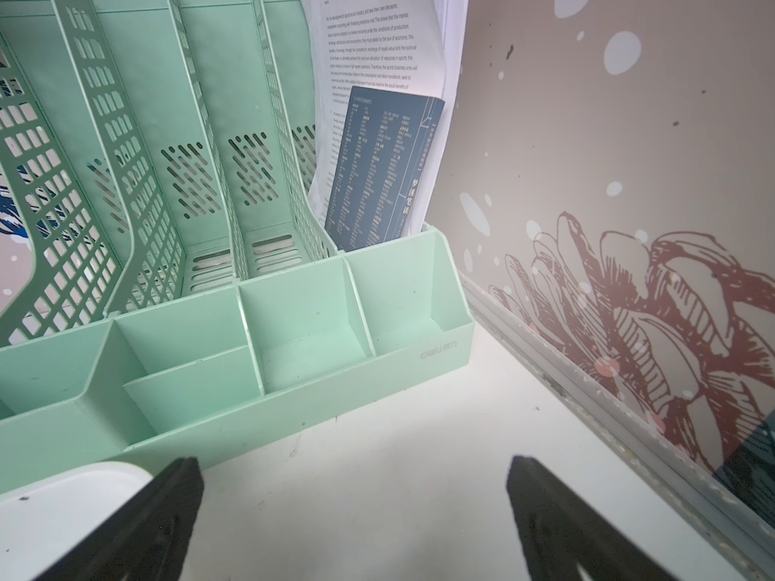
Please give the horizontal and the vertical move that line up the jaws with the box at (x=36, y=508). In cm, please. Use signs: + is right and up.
-19.4, -11.6
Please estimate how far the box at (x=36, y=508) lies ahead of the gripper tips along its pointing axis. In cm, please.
6.0
